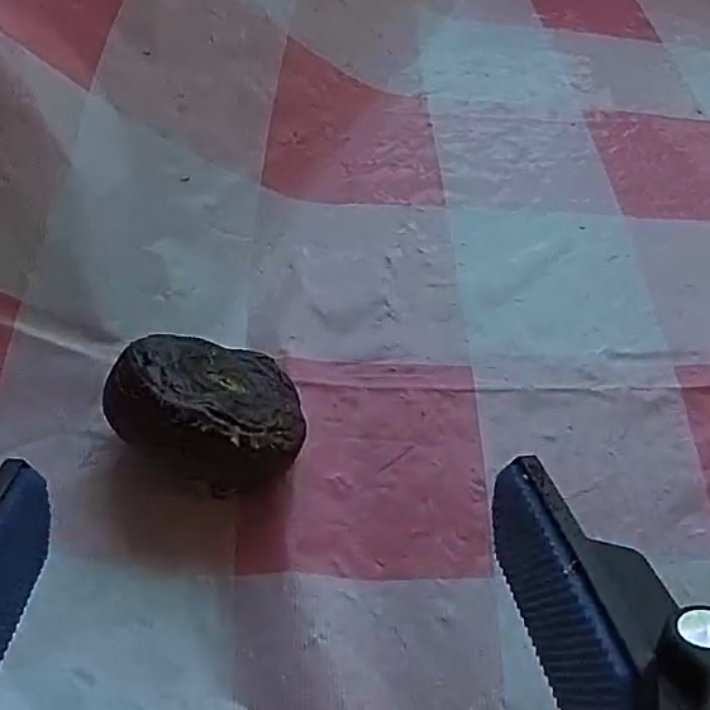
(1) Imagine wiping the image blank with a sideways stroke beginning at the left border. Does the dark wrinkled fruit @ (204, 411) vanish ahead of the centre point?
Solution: Yes
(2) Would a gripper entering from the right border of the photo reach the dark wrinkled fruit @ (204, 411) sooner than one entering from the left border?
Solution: No
